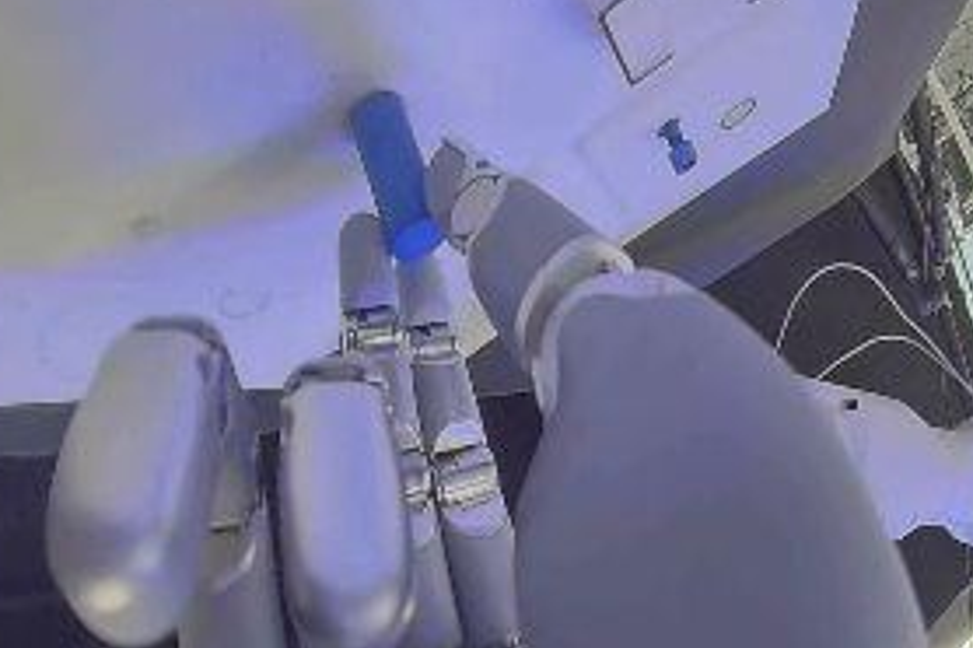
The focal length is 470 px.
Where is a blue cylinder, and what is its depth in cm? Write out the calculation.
Location: (379, 124)
Edges: (371, 93), (421, 257)
Apparent span = sqrt((421 - 371)^2 + (257 - 93)^2) = 171 px
Actual span: about 4.6 cm
Depth = focal length * actual span / apparent span = 470 * 4.6 / 171 = 12.6 cm
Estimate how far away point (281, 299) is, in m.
0.206
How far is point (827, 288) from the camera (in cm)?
67.7
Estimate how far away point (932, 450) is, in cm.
36.4
